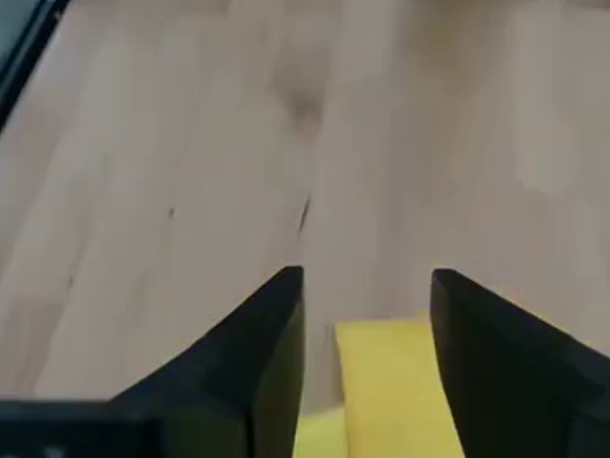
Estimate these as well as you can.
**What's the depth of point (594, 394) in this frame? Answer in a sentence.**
I'd estimate 2.4 inches.

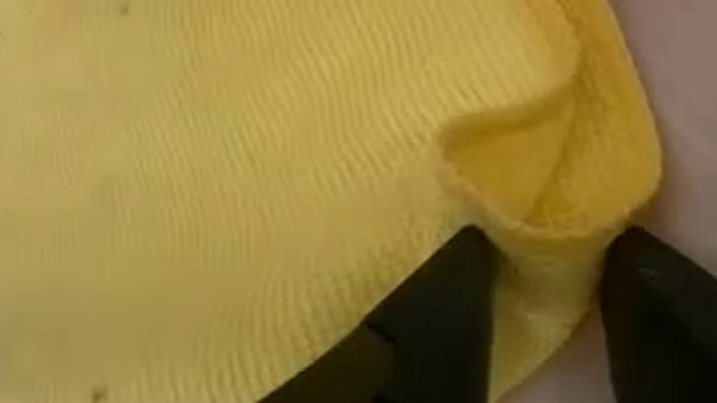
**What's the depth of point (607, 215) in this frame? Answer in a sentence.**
I'd estimate 4.0 inches.

